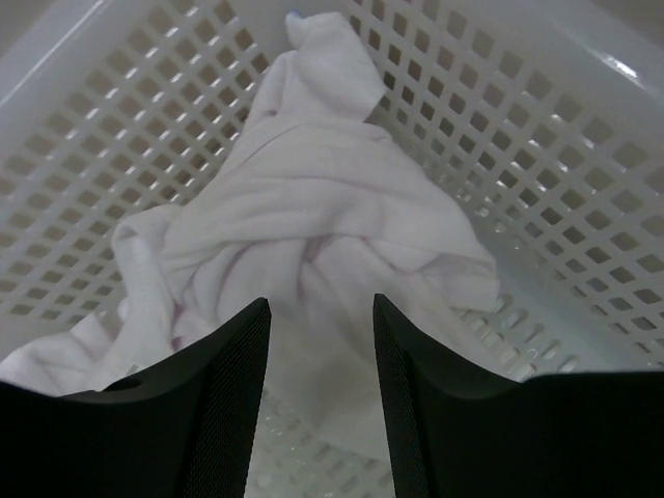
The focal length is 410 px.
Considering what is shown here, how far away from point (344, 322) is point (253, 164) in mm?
77

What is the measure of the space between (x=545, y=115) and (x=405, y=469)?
0.107 metres

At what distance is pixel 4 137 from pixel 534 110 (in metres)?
0.170

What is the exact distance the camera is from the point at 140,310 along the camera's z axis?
0.189m

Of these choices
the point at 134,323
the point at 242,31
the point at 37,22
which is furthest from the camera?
the point at 134,323

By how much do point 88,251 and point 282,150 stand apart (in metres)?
0.097

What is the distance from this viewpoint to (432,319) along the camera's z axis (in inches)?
7.01

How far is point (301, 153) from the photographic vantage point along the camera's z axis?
0.554 feet

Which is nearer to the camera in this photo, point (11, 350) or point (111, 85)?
point (111, 85)

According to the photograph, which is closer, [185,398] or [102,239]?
[185,398]

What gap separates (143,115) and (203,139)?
30 millimetres

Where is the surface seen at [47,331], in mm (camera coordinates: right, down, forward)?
(-134, 37, 188)

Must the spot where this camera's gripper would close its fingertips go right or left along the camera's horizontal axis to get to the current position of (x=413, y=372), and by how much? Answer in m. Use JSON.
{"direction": "right", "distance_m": 0.021}

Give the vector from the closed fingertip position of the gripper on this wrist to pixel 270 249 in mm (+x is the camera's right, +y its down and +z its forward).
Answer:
(-21, -21, 17)

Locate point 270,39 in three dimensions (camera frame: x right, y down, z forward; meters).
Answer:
(-0.026, -0.088, 0.168)

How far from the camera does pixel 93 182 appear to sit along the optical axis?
0.162 meters

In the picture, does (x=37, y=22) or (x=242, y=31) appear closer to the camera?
(x=37, y=22)

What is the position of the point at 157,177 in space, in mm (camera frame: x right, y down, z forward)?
(-78, -33, 179)

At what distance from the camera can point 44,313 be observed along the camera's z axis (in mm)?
183

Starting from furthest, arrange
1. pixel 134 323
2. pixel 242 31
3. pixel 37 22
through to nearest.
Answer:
1. pixel 134 323
2. pixel 242 31
3. pixel 37 22

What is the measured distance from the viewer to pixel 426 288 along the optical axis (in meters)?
0.177

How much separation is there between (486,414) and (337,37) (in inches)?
6.32

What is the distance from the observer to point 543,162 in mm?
138

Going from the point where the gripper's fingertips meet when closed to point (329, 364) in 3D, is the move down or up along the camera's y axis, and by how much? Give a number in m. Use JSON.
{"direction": "down", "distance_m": 0.030}

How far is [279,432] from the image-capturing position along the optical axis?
0.201m

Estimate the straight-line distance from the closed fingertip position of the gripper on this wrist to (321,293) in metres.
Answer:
0.023

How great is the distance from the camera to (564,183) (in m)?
0.136
